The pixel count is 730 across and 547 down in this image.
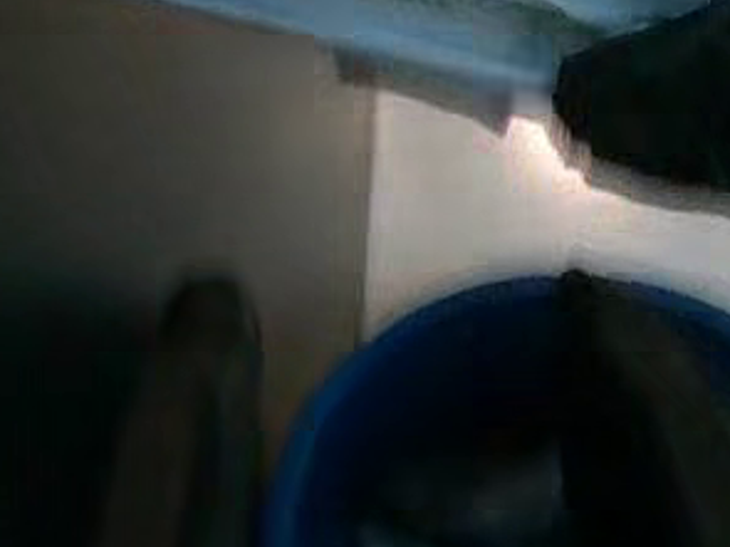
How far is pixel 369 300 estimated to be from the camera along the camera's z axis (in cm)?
77.5

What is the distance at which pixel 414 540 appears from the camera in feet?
1.717

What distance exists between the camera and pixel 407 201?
806 mm

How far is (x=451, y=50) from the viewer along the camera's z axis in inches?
6.23
